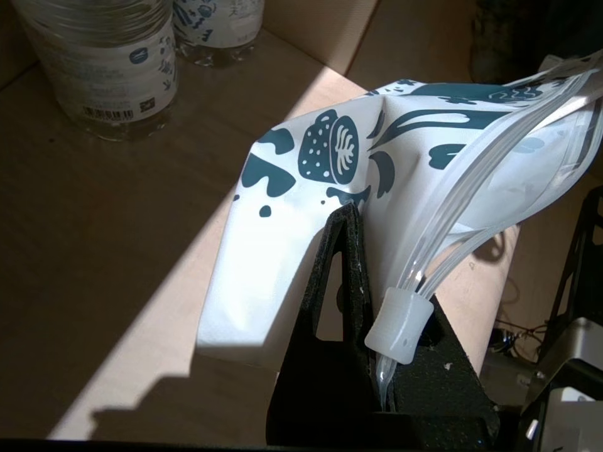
For this photo, is the spot at pixel (47, 20) or the spot at pixel (227, 189) closer to the camera?
Answer: spot at pixel (47, 20)
Looking at this photo, would you say the spot at pixel (150, 313) is nearer to the camera than the spot at pixel (166, 136)? True or false?
Answer: true
What's the distance to the spot at pixel (584, 250) from the camera position in millimetres? Roughly is fine. Just the number.
Answer: 498
What distance is there between the spot at pixel (166, 136) and the spot at pixel (227, 189) in millimetres? Roughly is fine. Just the number.
Answer: 54
How far off is the spot at pixel (382, 71) from whoever took this picture in millimetres? Roughly is fine. Just the number.
Answer: 1475
Tell me how far into the scene the spot at pixel (155, 255) sits, measured from the camera. [millimetres] Roughly is fine. Just the number.
Answer: 239
